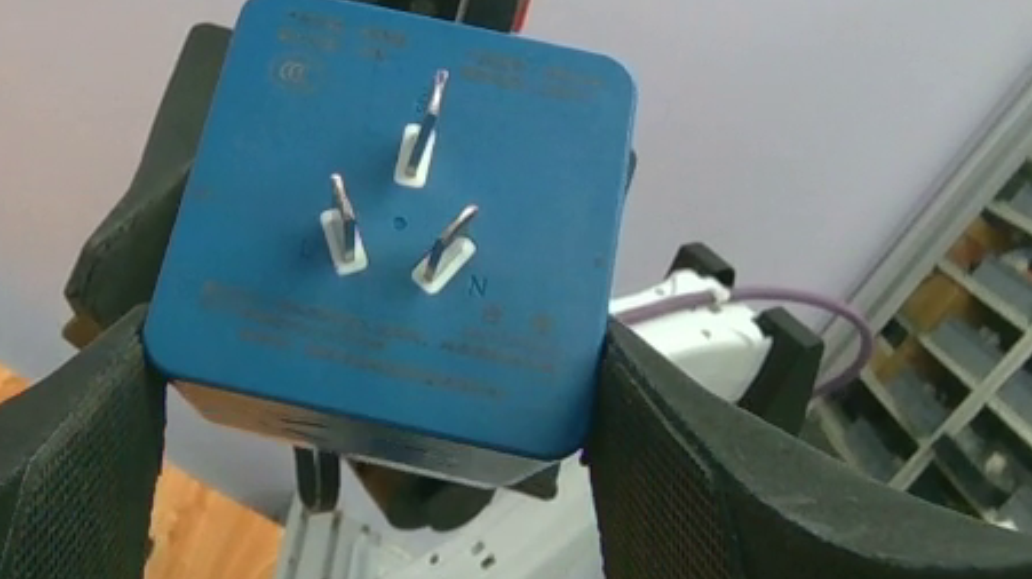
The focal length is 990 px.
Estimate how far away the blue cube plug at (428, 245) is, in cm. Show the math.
Real span: about 5.8 cm
Opposite edges: (184, 193), (609, 285)
Span in pixels = sqrt((609 - 184)^2 + (285 - 193)^2) = 435 px
Depth = focal length * real span / span in pixels = 990 * 5.8 / 435 = 13.2 cm
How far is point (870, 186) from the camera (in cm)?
77.9
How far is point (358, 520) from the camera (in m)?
0.892
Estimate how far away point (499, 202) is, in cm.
13.2
